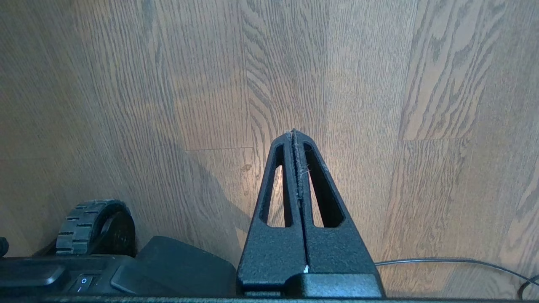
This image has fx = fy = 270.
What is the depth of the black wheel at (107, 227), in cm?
45.0
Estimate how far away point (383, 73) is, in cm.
41.7
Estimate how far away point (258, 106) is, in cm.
44.6
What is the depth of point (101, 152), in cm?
49.1
